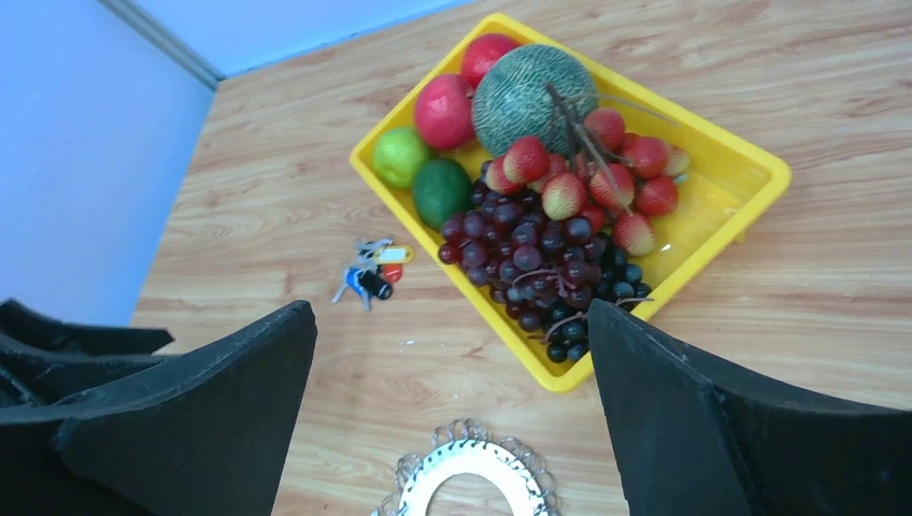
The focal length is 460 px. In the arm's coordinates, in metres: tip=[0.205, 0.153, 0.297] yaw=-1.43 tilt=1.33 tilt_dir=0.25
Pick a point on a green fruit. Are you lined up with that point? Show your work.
Green fruit: pixel (441, 185)
Where the gripper would land, going straight down: (589, 407)
Error right in the image ≈ -0.111 m
Error up in the image ≈ 0.217 m
Image right, in the arm's axes = (cos(yaw), sin(yaw)) = (cos(-1.43), sin(-1.43)) = (0.140, -0.990)
Image up, in the arm's axes = (-sin(yaw), cos(yaw)) = (0.990, 0.140)
Move = error right × image right + error up × image up = -0.111 × (0.140, -0.990) + 0.217 × (0.990, 0.140) = (0.199, 0.140) m
Target = tip + move = (0.205, 0.153) + (0.199, 0.140) = (0.404, 0.293) m
Length of the move = √(0.199² + 0.140²) = 0.243 m
Lined up (within 0.02 m)? 0.243 ≥ 0.02, so no
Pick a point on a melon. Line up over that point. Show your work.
Melon: pixel (511, 101)
Where the gripper would land, going straight down: (589, 407)
Error right in the image ≈ -0.016 m
Error up in the image ≈ 0.243 m
Image right, in the arm's axes = (cos(yaw), sin(yaw)) = (cos(-1.43), sin(-1.43)) = (0.140, -0.990)
Image up, in the arm's axes = (-sin(yaw), cos(yaw)) = (0.990, 0.140)
Move = error right × image right + error up × image up = -0.016 × (0.140, -0.990) + 0.243 × (0.990, 0.140) = (0.238, 0.050) m
Target = tip + move = (0.205, 0.153) + (0.238, 0.050) = (0.443, 0.203) m
Length of the move = √(0.238² + 0.050²) = 0.243 m
Lined up to begin with (within 0.02 m)? 0.243 ≥ 0.02, so no
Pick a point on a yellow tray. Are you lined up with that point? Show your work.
Yellow tray: pixel (739, 177)
Where the gripper would land, going straight down: (589, 407)
Error right in the image ≈ 0.148 m
Error up in the image ≈ 0.170 m
Image right, in the arm's axes = (cos(yaw), sin(yaw)) = (cos(-1.43), sin(-1.43)) = (0.140, -0.990)
Image up, in the arm's axes = (-sin(yaw), cos(yaw)) = (0.990, 0.140)
Move = error right × image right + error up × image up = 0.148 × (0.140, -0.990) + 0.170 × (0.990, 0.140) = (0.189, -0.123) m
Target = tip + move = (0.205, 0.153) + (0.189, -0.123) = (0.394, 0.030) m
Length of the move = √(0.189² + (-0.123)²) = 0.225 m
Lined up (within 0.02 m)? 0.225 ≥ 0.02, so no
